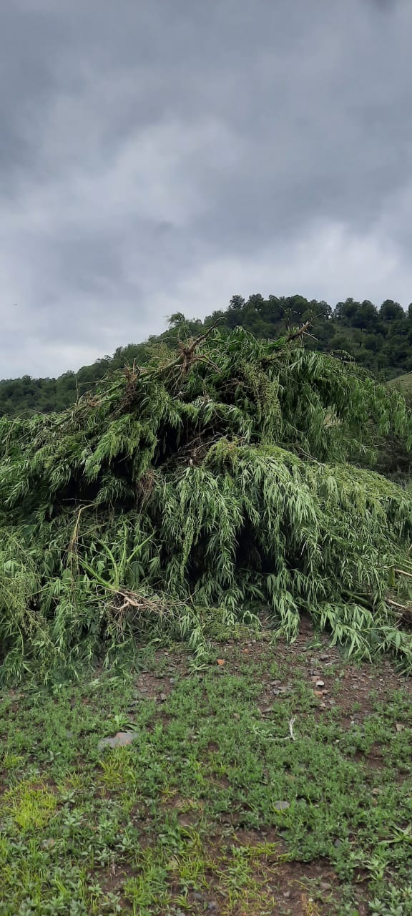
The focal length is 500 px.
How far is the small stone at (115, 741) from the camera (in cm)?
288.3
